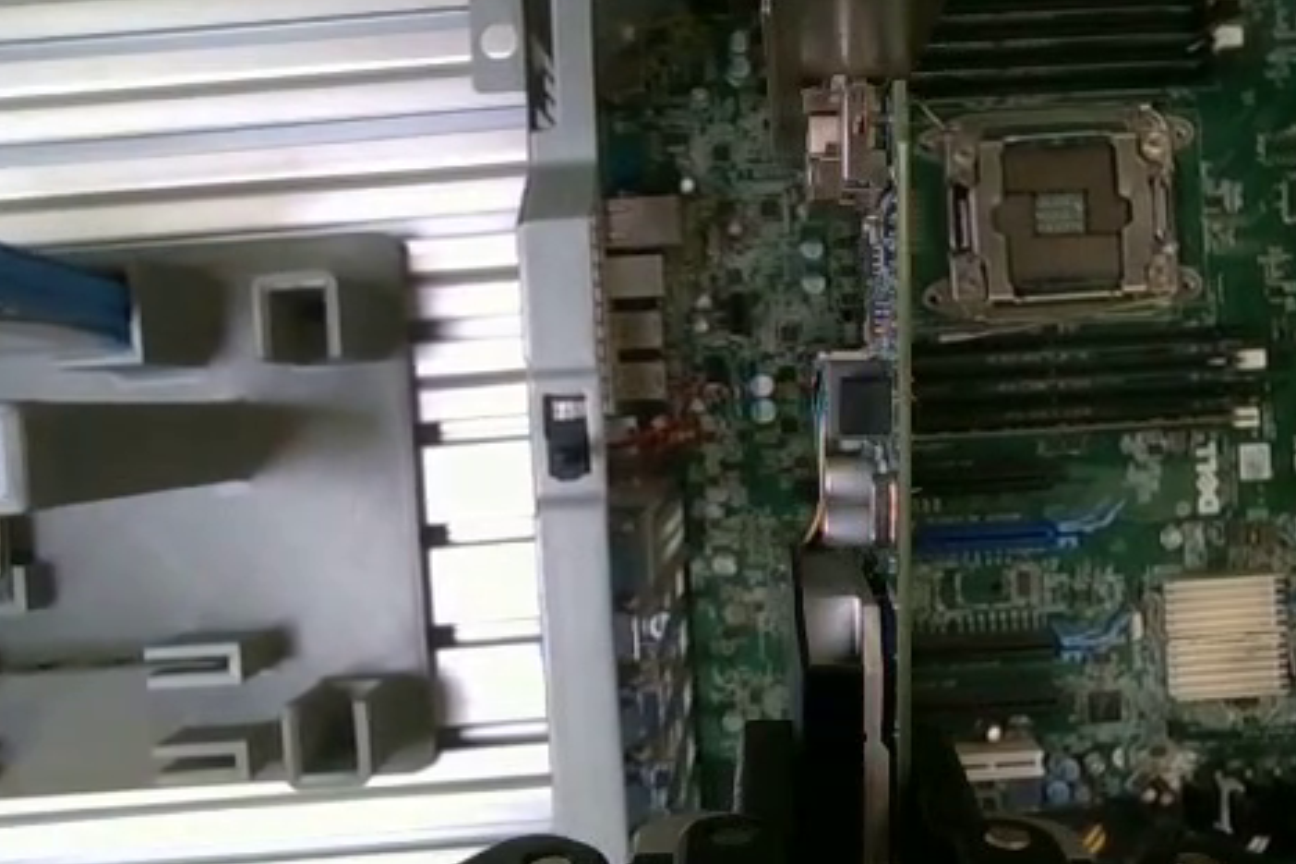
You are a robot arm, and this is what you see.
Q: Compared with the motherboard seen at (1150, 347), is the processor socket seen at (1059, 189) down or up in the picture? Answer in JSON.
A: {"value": "up"}
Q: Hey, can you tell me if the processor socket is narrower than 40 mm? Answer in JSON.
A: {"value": false}
